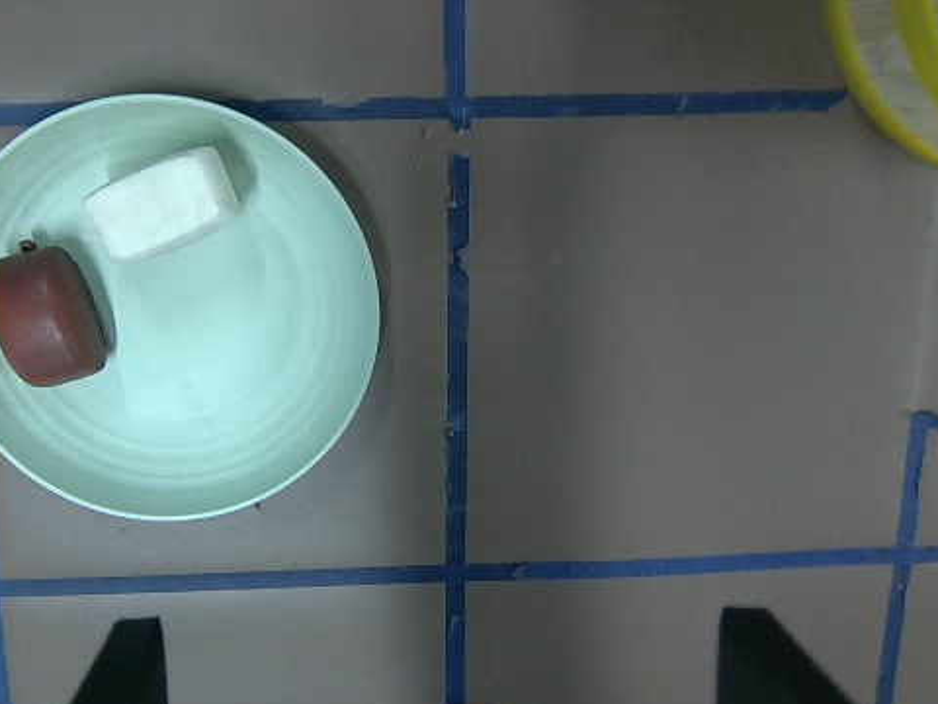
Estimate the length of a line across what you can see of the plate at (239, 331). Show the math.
Real size ≈ 20.0 cm
Opposite edges: (158, 96), (158, 519)
Size in pixels = 519 - 96 = 423 px
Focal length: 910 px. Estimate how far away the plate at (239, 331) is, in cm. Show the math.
Depth = focal length × real size / size in pixels = 910 × 20.0 / 423 = 43.0 cm
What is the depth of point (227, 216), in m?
0.392
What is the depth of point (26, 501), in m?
0.460
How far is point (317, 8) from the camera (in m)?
0.414
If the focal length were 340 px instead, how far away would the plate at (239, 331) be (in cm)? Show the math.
Depth = focal length × real size / size in pixels = 340 × 20.0 / 423 = 16.1 cm
